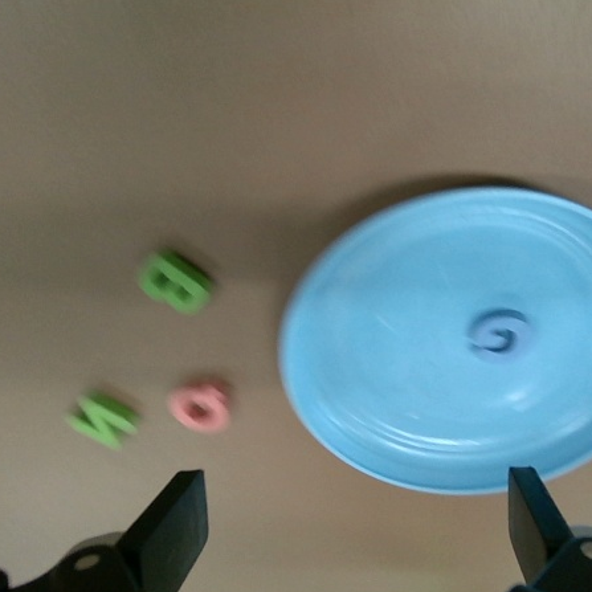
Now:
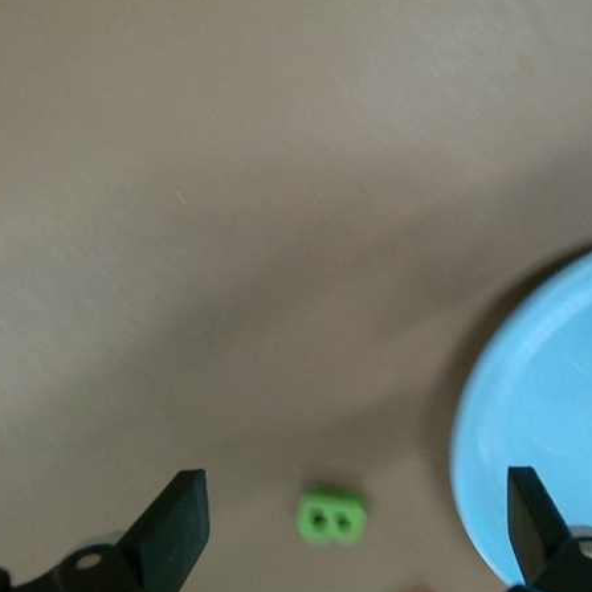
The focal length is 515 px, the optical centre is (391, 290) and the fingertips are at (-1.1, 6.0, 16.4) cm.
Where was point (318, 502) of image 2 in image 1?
[166, 267]
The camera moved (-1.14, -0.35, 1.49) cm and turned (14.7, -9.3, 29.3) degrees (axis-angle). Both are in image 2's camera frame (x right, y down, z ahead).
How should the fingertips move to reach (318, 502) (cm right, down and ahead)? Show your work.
In image 1: (166, 267)
Lens distortion: small
With the camera's turn undone = (166, 267) rotated by (-14.7, 9.3, -29.3) degrees = (299, 486)
Parallax in x = 299 - 318 = -19 px
Pixels from centre = 299 - 391 = -92 px
Depth = (focal length × move right - pixels from centre × move ahead) / parallax = (515 × (-1.14) - (-92) × 1.49) / (-19) = (-587.1 - (-137.08)) / (-19) = -450.02 / (-19) = 23.7 cm
Right of the camera = (x - centre x) × depth / focal length = (318 - 391) × 23.7 / 515 = -3.4 cm
Down from the camera = (y - centre y) × depth / focal length = (502 - 290) × 23.7 / 515 = 9.8 cm
From the fingertips = (right, down, depth) - fingertips = (-3.4, 9.8, 23.7) - (-1.1, 6.0, 16.4) = (-2.3, 3.8, 7.3) cm
Between the fingers? no
